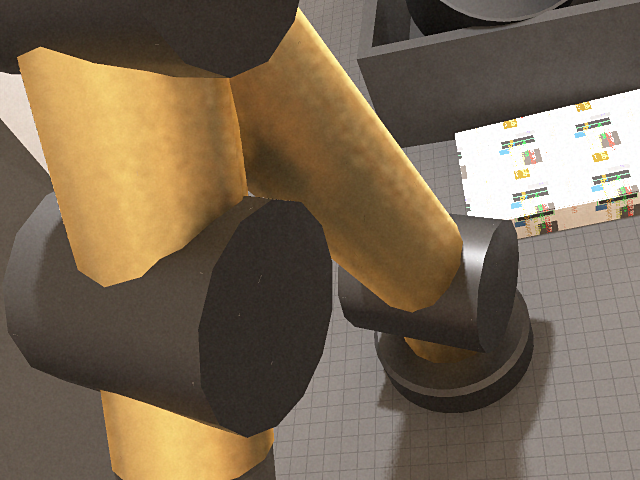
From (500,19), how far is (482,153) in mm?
120

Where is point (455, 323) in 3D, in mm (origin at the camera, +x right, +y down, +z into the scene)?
(88, 54, 480)

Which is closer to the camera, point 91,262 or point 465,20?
point 91,262

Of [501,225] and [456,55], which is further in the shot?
[456,55]

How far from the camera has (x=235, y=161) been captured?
0.882 ft

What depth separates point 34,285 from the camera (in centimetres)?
28.7

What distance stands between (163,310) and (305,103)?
10.0 cm

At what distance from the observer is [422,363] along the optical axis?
0.561 meters

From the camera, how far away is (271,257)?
28.0 centimetres

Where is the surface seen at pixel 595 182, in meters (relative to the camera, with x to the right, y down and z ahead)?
(0.232, -0.048, 0.621)

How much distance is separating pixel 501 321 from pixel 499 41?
0.269m

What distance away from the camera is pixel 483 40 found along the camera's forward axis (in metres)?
0.653

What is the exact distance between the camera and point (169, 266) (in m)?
0.258

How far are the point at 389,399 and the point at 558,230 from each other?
0.683 feet

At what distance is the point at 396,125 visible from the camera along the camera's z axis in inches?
29.30

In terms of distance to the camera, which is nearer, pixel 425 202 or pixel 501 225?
pixel 425 202

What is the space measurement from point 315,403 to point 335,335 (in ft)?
0.215

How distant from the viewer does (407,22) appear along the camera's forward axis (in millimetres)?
878

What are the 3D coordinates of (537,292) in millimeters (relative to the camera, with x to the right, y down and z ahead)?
(179, 43, 607)

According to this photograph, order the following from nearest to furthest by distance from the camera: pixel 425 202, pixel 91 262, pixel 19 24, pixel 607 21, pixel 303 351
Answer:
pixel 19 24
pixel 91 262
pixel 303 351
pixel 425 202
pixel 607 21

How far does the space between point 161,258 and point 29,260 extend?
0.066 m

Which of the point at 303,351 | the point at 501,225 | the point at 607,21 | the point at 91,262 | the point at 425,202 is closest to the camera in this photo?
the point at 91,262

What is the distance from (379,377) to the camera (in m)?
0.606
